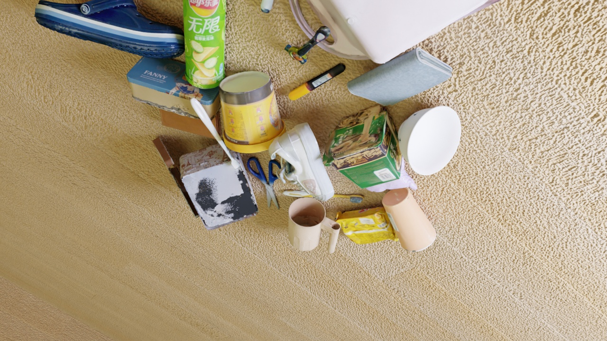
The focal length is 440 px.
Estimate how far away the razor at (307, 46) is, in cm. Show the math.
Edge pixels: (325, 26), (292, 58)
Actual span across the view ~ 7.1 cm
Apparent span = sqrt((325 - 292)**2 + (58 - 26)**2) = 46 px
Depth = focal length * actual span / apparent span = 440 * 7.1 / 46 = 67.9 cm
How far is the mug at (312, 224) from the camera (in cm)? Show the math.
Edge pixels: (310, 197), (310, 250)
Actual span across the view ~ 12.2 cm
Apparent span = 250 - 197 = 53 px
Depth = focal length * actual span / apparent span = 440 * 12.2 / 53 = 101.3 cm
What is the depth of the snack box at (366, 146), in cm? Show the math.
Edge pixels: (366, 108), (366, 188)
Actual span across the view ~ 14.2 cm
Apparent span = 188 - 108 = 80 px
Depth = focal length * actual span / apparent span = 440 * 14.2 / 80 = 78.1 cm
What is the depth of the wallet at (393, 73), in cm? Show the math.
Edge pixels: (357, 96), (438, 58)
Actual span across the view ~ 13.8 cm
Apparent span = sqrt((438 - 357)**2 + (96 - 58)**2) = 89 px
Depth = focal length * actual span / apparent span = 440 * 13.8 / 89 = 68.2 cm
